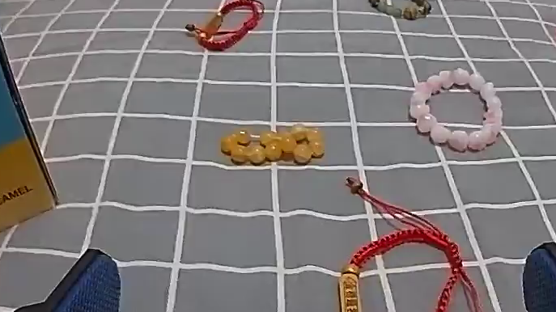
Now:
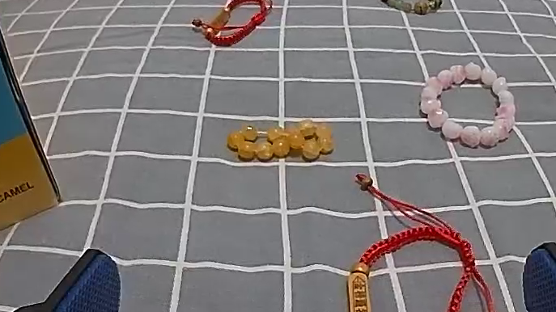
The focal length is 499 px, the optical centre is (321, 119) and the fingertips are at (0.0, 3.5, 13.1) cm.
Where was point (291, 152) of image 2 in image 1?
[283, 156]
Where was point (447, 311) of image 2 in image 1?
[436, 311]
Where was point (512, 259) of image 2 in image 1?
[499, 261]
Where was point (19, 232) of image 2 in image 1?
[17, 234]
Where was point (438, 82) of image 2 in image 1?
[427, 86]
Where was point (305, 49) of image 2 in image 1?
[297, 54]
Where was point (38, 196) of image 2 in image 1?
[36, 199]
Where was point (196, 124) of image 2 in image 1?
[190, 128]
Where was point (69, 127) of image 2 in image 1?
[65, 130]
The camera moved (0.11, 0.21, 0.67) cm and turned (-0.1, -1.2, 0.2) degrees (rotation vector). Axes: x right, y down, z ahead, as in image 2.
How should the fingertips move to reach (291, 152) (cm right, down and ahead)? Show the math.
Match in image 1: (283, 156)
Lens distortion: small
With the camera's turn undone = (283, 156) rotated by (0.1, 1.2, -0.2) degrees = (294, 155)
Parallax in x = 294 - 291 = 3 px, too small to triangulate
Depth by eye ~ 28.2 cm
Right of the camera = (x - centre x) * depth / focal length = (291 - 321) * 28.2 / 499 = -1.7 cm
Down from the camera = (y - centre y) * depth / focal length = (152 - 119) * 28.2 / 499 = 1.9 cm
Offset = (right, down, depth) - fingertips = (-1.7, 1.9, 28.2) - (0.0, 3.5, 13.1) = (-1.7, -1.6, 15.1) cm
Would closing now pinch that exact spot? no
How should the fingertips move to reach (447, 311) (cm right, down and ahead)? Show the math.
Match in image 1: (436, 311)
Lens distortion: too large to triangulate
Depth by eye ~ 19.4 cm
Right of the camera ~ 5.3 cm
Down from the camera ~ 8.1 cm
Offset = (right, down, depth) - fingertips = (5.3, 8.1, 19.4) - (0.0, 3.5, 13.1) = (5.3, 4.6, 6.3) cm
Would closing now pinch that exact spot? no
